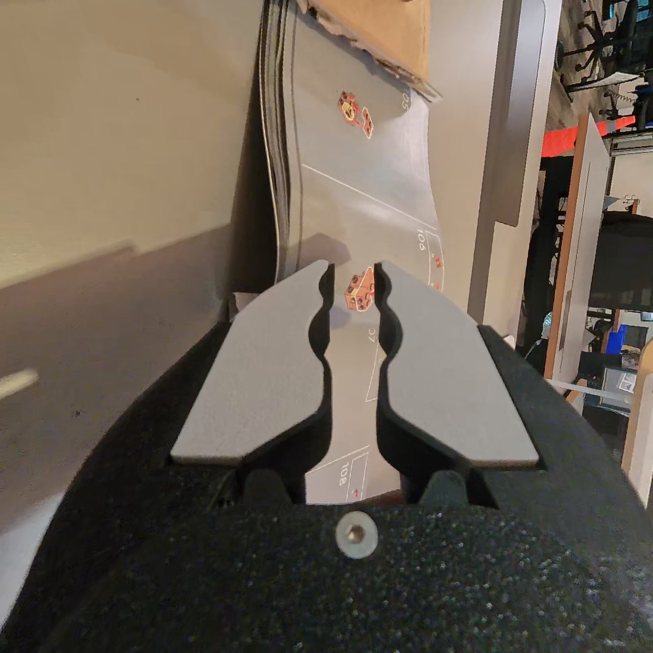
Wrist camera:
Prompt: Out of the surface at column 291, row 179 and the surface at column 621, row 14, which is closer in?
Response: The surface at column 291, row 179

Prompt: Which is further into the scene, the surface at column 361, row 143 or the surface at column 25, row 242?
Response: The surface at column 361, row 143

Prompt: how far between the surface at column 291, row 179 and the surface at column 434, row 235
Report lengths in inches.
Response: 4.5 inches

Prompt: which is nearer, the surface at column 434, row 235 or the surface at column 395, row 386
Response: The surface at column 395, row 386

